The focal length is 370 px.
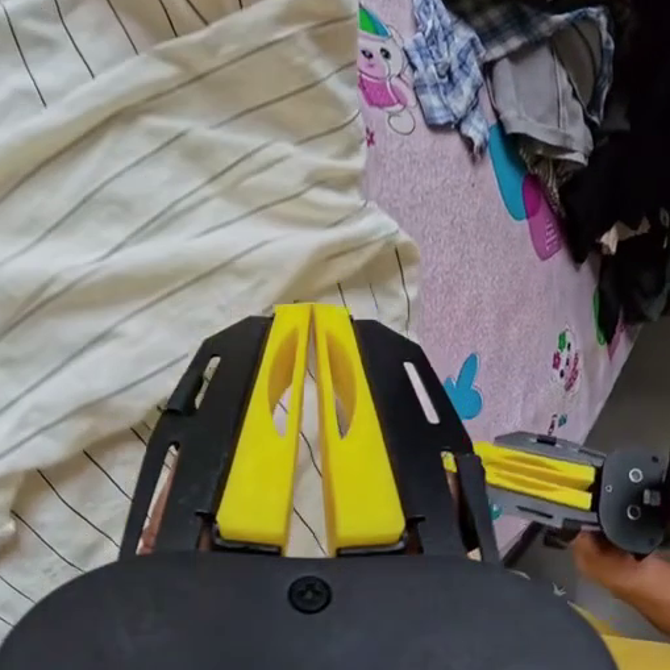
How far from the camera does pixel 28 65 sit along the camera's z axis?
0.377ft

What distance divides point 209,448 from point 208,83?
0.180m

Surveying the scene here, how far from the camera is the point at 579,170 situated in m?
0.414

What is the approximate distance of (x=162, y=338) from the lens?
158mm

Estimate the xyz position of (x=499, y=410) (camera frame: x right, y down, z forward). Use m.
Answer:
(0.184, 0.084, 0.389)

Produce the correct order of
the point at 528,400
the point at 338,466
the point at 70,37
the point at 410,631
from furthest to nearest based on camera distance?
the point at 528,400, the point at 70,37, the point at 338,466, the point at 410,631

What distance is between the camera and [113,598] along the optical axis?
0.043 metres

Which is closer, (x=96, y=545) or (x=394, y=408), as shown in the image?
(x=394, y=408)

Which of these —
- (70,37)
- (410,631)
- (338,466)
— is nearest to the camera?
(410,631)

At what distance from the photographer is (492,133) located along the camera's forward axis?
0.360 meters

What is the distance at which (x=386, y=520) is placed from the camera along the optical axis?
6.6 cm

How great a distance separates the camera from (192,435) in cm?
7.6

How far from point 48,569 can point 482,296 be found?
0.408m

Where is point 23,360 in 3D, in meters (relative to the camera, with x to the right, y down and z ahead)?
(-0.144, 0.014, 0.133)

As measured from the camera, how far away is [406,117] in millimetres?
279

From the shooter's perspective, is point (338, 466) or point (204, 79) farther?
point (204, 79)

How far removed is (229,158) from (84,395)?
0.447 feet

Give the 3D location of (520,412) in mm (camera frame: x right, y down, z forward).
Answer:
(229, 96, 421)

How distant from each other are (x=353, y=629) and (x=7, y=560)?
0.217 m

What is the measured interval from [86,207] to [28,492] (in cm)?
15.2

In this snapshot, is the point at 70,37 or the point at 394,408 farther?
the point at 70,37

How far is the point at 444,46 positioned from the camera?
0.282 meters

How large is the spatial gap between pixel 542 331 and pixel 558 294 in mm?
74
